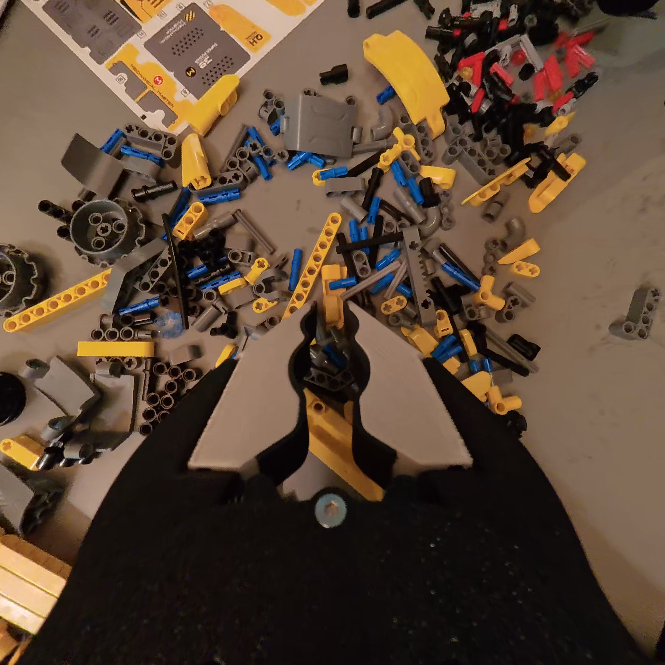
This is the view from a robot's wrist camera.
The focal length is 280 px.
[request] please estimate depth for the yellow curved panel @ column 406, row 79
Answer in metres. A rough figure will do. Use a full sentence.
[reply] The depth of the yellow curved panel @ column 406, row 79 is 0.15 m.
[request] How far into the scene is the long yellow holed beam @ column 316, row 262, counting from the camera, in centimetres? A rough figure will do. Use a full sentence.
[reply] The range from the camera to the long yellow holed beam @ column 316, row 262 is 15 cm.
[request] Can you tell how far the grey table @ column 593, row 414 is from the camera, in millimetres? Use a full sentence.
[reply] The grey table @ column 593, row 414 appears at a camera distance of 160 mm.
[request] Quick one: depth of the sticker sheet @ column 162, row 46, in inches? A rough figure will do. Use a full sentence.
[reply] The z-distance from the camera to the sticker sheet @ column 162, row 46 is 7 in.
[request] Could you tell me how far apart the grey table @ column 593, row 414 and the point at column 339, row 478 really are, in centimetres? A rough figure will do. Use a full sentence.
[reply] From the grey table @ column 593, row 414 to the point at column 339, row 478 it is 15 cm.
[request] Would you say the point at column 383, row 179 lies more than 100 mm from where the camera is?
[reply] yes
